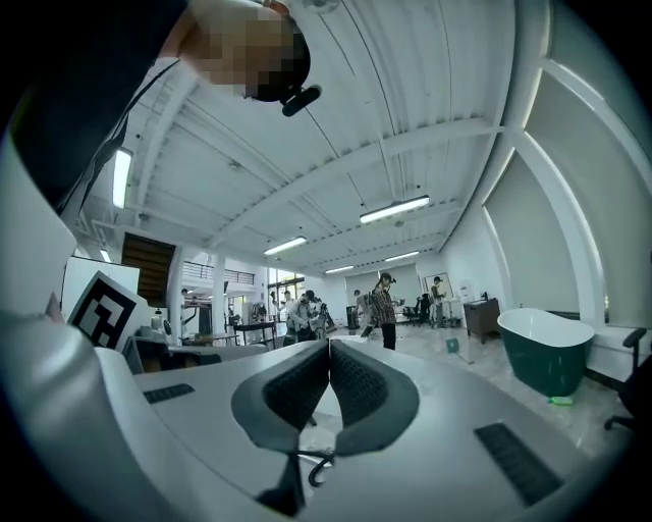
Please determine whether the spot at pixel (403, 177) is closer to the camera than the spot at pixel (261, 290). Reply YES or NO. YES
What's the distance between the spot at pixel (381, 304) and the spot at pixel (283, 197)? 2.29 m
What is the depth value of the spot at pixel (288, 123)? I'd say 1.26 m.
Which object lies further away from the lens, the spot at pixel (283, 197) or the spot at pixel (310, 279)? The spot at pixel (310, 279) lies farther out.
Could you figure out which of the spot at pixel (240, 151) and the spot at pixel (381, 304) is farther away? The spot at pixel (381, 304) is the more distant one.
